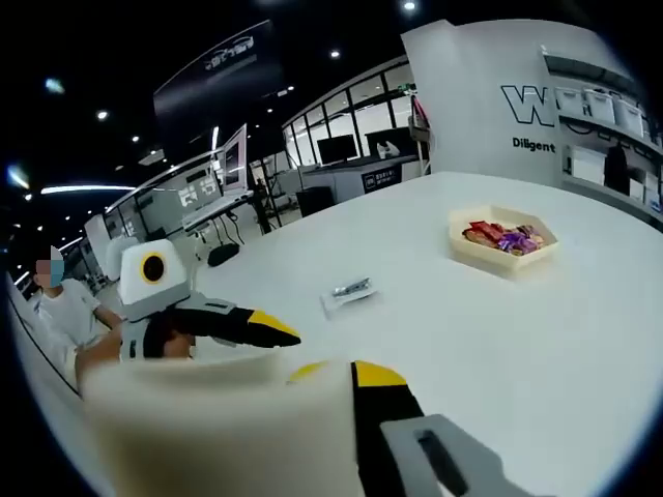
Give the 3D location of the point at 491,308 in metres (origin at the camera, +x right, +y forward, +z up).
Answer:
(0.168, 0.204, -0.053)

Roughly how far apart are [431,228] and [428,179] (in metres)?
0.564

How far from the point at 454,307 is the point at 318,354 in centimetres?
15.9

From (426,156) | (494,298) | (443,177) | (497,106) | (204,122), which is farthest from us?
(204,122)

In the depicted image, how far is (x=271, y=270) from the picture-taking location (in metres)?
0.396

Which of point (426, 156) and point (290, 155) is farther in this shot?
point (290, 155)

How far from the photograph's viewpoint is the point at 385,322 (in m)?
0.230

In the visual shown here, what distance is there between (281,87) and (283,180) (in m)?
4.213

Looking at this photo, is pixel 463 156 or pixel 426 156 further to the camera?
pixel 426 156

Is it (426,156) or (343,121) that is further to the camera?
(343,121)

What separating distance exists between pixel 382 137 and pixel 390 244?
130.41 inches

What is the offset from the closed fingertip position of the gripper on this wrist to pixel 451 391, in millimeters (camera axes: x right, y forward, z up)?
(77, 12, -52)

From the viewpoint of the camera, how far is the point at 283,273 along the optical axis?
1.235 ft

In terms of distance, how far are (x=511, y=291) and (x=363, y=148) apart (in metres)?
4.477

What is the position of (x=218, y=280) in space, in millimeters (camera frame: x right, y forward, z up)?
(-272, 415, -40)

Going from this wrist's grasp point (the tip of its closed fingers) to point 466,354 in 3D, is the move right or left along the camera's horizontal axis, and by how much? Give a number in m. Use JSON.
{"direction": "right", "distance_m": 0.103}

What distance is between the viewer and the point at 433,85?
178.4cm

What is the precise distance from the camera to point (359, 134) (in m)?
3.886

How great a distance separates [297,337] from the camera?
0.169m

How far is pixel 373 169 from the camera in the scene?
2111mm

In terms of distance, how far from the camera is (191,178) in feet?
13.679

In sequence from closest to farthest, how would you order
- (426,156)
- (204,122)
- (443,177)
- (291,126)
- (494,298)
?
1. (494,298)
2. (443,177)
3. (426,156)
4. (204,122)
5. (291,126)

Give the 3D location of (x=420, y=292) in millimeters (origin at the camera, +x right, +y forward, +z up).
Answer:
(95, 260, -39)

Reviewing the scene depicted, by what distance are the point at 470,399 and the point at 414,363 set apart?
63 millimetres

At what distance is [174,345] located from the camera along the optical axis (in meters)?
0.150

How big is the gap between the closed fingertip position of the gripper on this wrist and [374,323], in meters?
0.109

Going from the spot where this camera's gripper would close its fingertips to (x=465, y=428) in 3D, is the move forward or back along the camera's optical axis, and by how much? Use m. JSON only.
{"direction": "back", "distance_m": 0.020}
